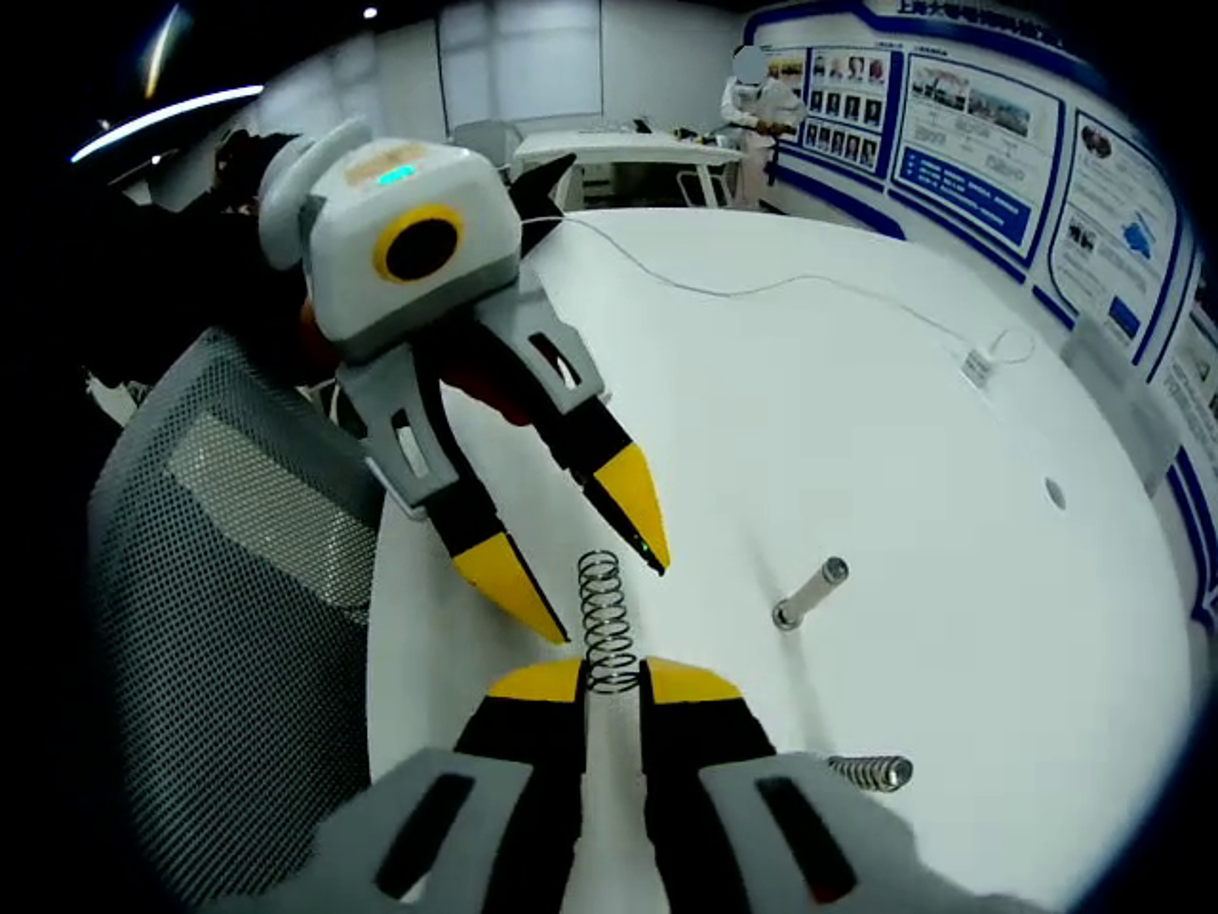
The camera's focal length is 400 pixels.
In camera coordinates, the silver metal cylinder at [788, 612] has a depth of 0.173 metres.
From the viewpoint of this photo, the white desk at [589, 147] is 1.469 metres away.
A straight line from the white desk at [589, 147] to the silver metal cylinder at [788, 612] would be 2.087 metres long.
